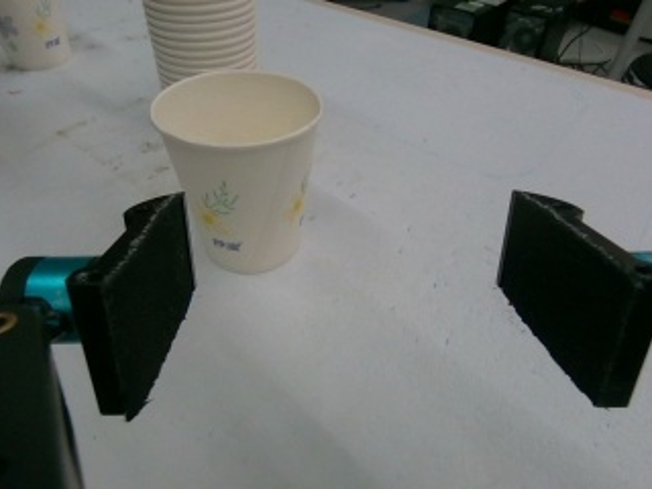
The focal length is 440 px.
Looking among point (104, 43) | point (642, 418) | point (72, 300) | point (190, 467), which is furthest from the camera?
point (104, 43)

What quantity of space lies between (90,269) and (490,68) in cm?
43.3

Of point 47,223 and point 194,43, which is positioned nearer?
point 47,223

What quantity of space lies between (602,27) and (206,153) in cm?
221.7

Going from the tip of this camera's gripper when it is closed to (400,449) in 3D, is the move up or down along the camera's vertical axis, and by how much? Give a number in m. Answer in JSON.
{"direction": "down", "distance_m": 0.070}

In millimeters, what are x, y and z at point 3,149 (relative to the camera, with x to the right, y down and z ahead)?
(-226, -67, 301)

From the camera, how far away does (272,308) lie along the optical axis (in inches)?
8.32

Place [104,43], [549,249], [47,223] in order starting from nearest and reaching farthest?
1. [549,249]
2. [47,223]
3. [104,43]

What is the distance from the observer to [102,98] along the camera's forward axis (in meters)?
0.358

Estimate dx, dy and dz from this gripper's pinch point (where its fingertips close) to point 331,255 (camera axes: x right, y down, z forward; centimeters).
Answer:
(-0.2, 0.0, 12.5)

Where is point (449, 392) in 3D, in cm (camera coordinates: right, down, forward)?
(5.1, 6.1, 18.4)

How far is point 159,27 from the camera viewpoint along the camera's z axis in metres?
0.273

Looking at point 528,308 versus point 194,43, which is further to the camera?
point 194,43

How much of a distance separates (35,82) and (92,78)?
4.7cm

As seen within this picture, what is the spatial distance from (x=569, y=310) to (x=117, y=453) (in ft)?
0.519

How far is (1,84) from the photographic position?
0.371 m

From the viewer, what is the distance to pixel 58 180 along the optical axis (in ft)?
0.911

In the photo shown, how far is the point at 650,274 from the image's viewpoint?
2.89 inches

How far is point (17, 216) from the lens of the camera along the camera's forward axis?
0.825 ft

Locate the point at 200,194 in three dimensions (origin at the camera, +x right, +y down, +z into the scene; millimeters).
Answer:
(-55, -22, 194)

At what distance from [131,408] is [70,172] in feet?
0.845

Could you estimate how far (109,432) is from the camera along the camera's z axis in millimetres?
166

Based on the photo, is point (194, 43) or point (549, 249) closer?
point (549, 249)

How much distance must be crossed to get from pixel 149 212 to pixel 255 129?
0.470 feet

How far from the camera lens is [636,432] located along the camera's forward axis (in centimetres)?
17.6

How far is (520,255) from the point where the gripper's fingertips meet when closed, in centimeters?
4.1

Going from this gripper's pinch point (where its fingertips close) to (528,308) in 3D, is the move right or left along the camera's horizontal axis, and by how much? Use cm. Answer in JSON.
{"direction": "right", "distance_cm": 4.1}
